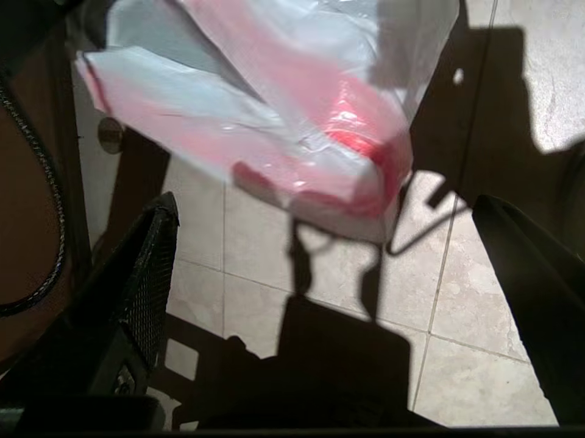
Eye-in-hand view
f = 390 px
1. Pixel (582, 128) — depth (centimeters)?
about 35.6 centimeters
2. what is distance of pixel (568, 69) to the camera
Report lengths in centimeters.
about 35.0 centimeters
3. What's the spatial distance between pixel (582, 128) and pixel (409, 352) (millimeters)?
about 307 millimeters
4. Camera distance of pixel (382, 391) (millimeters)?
about 511 millimeters
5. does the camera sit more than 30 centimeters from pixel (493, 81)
yes
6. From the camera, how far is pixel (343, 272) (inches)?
about 19.7 inches
